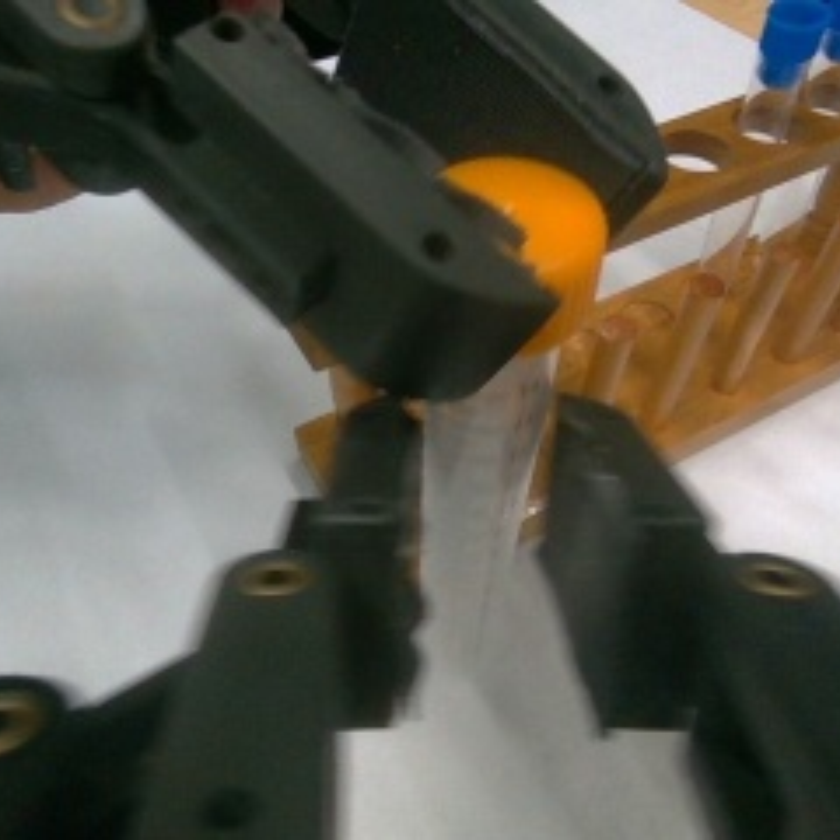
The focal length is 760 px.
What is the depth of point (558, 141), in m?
0.083
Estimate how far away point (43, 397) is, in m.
0.286
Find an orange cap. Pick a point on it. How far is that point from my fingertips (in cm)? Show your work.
Where the fingertips would meet: at (465, 463), depth ≈ 11.2 cm
Orange cap: at (547, 201), depth ≈ 8.0 cm
Ahead = object depth - fingertip depth = 8.0 - 11.2 = -3.2 cm
Right of the fingertips ≈ 0.6 cm
Down from the fingertips ≈ -3.0 cm
Total distance = √(ahead² + right² + down²) = √((-3.2)² + 0.6² + (-3.0)²) = 4.4 cm
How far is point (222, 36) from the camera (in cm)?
7.0
